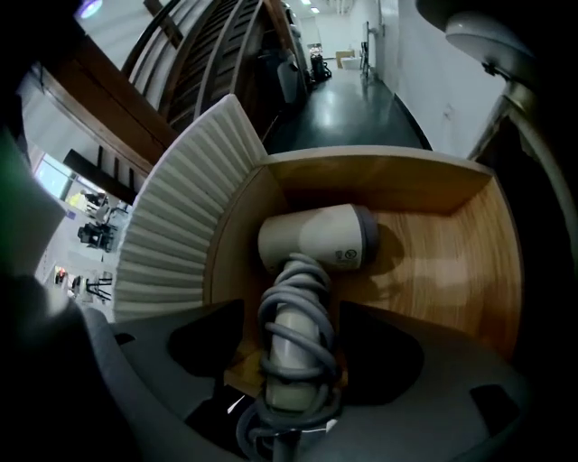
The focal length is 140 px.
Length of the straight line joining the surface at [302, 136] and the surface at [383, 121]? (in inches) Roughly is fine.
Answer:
The Euclidean distance from the surface at [302, 136] to the surface at [383, 121] measures 32 in.
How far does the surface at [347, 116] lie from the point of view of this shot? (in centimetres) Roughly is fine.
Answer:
Looking through the camera, the surface at [347, 116] is about 106 cm away.
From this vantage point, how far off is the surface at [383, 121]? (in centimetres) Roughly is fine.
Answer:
The surface at [383, 121] lies at roughly 93 cm from the camera.
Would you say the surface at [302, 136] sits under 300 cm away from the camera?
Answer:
Yep
